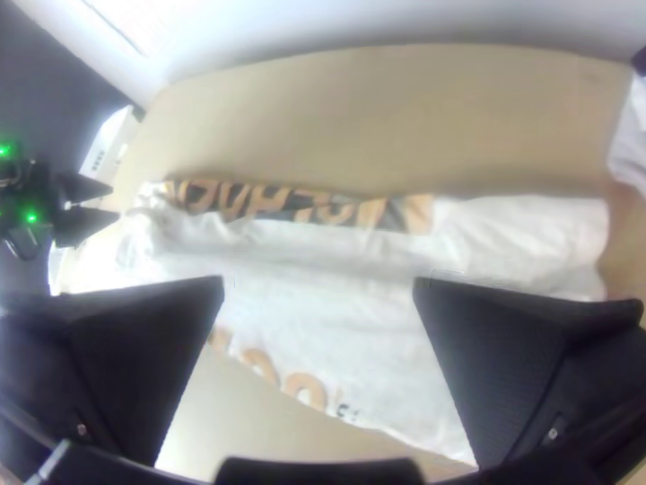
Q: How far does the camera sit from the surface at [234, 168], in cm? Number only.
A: 40.4
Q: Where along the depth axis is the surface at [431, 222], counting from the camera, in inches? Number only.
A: 10.5
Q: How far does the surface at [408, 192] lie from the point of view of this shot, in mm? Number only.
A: 286
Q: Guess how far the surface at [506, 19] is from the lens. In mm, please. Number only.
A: 369
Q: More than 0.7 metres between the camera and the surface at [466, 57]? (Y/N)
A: N
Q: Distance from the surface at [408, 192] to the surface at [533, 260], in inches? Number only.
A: 5.3
